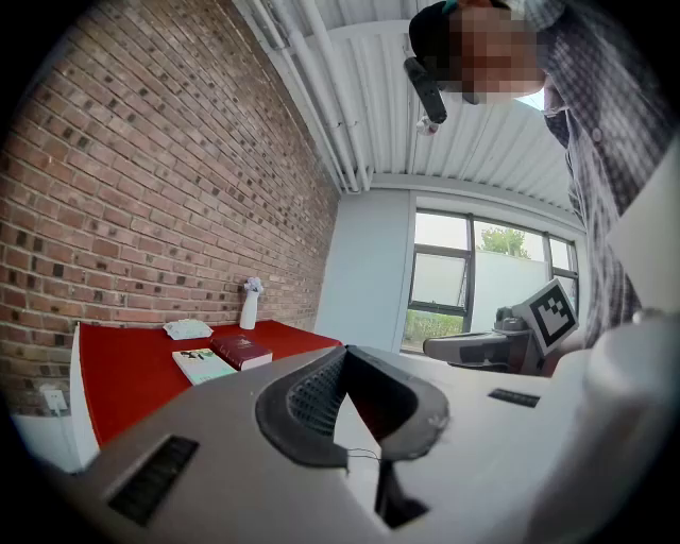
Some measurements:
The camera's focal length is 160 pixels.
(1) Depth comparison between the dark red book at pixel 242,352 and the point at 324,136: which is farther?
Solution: the point at 324,136
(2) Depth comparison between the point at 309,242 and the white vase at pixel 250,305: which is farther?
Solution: the point at 309,242
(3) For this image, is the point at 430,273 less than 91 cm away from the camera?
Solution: no
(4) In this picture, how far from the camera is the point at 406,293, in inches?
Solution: 75.3 in
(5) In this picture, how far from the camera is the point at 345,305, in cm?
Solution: 205.8 cm
